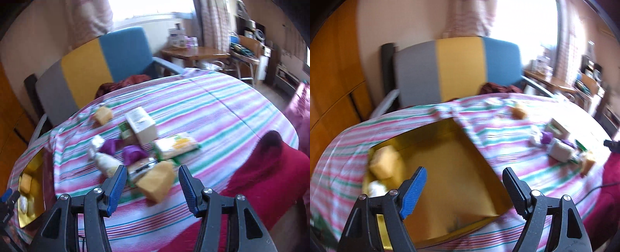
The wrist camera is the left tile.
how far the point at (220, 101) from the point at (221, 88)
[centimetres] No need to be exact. around 10 centimetres
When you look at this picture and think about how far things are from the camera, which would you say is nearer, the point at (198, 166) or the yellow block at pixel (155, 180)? the yellow block at pixel (155, 180)
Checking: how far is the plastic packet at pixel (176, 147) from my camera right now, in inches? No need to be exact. around 9 inches
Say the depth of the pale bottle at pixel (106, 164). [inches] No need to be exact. around 9 inches
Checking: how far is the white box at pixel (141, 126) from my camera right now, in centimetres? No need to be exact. around 28 centimetres
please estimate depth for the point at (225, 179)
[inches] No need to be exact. around 8 inches
